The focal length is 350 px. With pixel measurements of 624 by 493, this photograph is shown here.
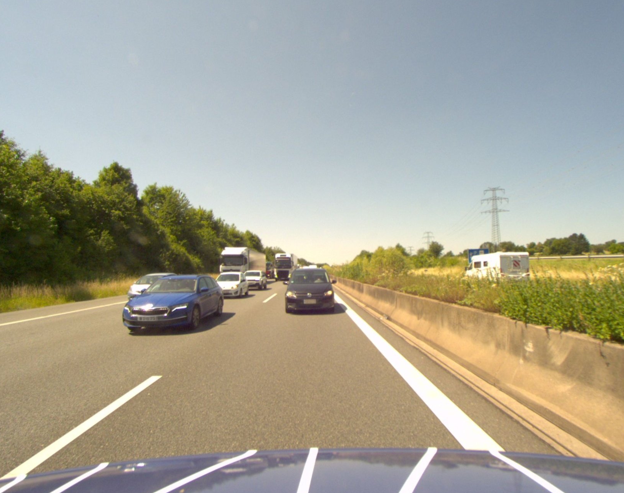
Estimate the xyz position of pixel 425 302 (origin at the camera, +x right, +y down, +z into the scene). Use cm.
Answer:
(265, 134, 805)

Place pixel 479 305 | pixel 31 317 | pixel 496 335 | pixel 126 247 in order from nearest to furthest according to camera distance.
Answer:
pixel 496 335
pixel 479 305
pixel 31 317
pixel 126 247

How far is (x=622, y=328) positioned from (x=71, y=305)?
21483 mm

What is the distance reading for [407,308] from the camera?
8978 millimetres

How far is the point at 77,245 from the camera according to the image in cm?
2922

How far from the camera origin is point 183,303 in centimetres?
897

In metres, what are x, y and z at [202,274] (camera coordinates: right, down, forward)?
(-15.97, 4.18, 50.73)

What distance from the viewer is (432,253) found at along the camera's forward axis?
2883 inches

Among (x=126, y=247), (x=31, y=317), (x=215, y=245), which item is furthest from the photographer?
(x=215, y=245)

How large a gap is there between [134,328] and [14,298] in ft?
39.7

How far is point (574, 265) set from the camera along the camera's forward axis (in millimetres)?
32933

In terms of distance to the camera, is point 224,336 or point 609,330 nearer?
point 609,330

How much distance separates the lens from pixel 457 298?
6697mm

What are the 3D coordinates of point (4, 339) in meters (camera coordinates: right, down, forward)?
(-8.11, 2.47, 9.13)

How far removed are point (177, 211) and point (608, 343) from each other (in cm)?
5597

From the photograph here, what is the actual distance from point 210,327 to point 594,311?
9.39 m

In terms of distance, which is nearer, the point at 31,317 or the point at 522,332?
the point at 522,332

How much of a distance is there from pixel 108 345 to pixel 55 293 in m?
14.2

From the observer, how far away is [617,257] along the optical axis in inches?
1228

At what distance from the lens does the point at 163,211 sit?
184 feet

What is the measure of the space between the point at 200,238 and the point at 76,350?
5127 centimetres

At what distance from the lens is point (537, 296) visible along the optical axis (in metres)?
3.98

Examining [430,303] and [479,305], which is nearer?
[479,305]
